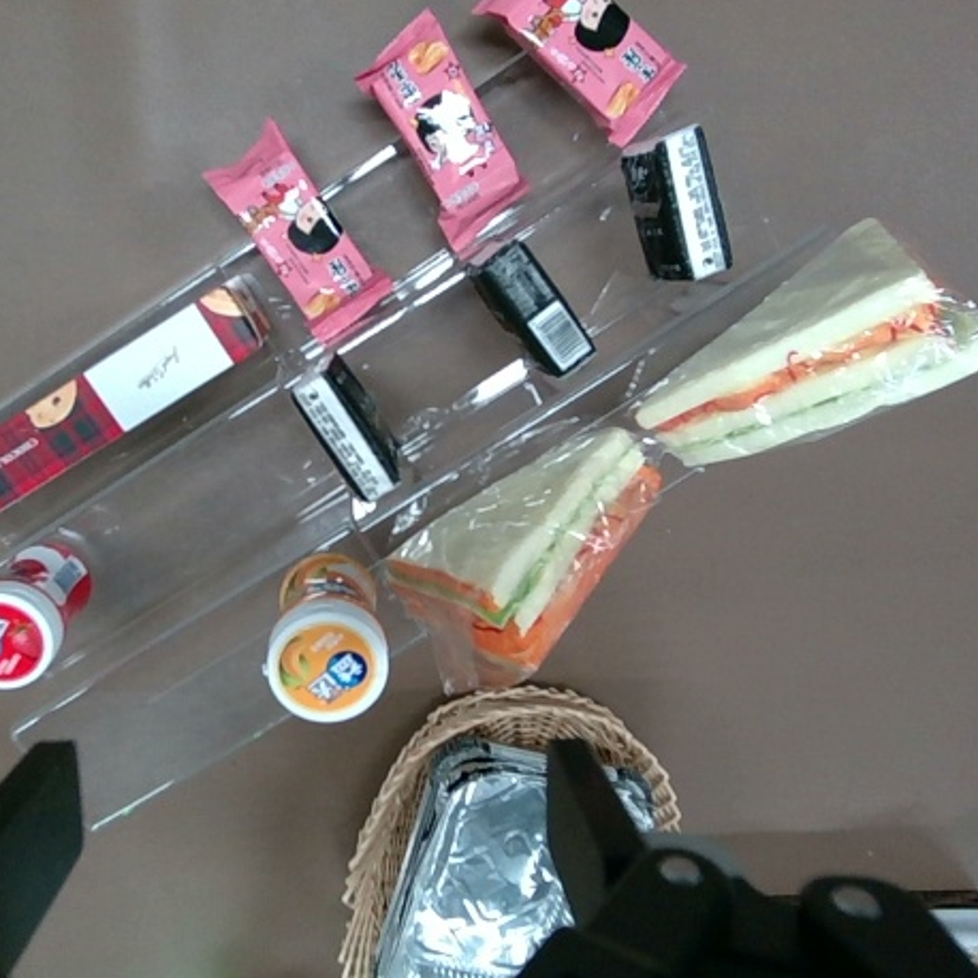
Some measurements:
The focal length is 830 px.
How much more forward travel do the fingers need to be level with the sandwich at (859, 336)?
20cm
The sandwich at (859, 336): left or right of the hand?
right
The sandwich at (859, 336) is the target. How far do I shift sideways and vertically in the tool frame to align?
21cm to the right, then 8cm up
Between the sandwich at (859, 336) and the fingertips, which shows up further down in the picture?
the fingertips
